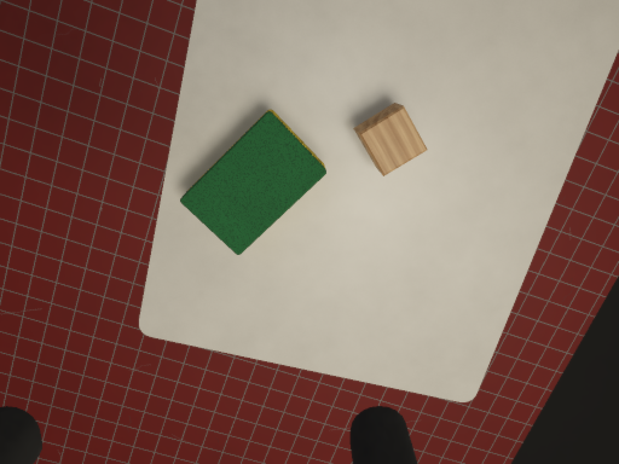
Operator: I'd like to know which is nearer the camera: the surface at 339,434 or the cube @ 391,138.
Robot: The cube @ 391,138
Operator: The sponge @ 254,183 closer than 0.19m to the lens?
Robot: No
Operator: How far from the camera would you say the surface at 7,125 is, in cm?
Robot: 36.6cm
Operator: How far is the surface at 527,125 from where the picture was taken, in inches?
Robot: 14.8in
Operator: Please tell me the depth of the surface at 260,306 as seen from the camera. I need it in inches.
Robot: 16.3in
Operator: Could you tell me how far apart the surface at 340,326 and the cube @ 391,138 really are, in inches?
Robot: 6.5in
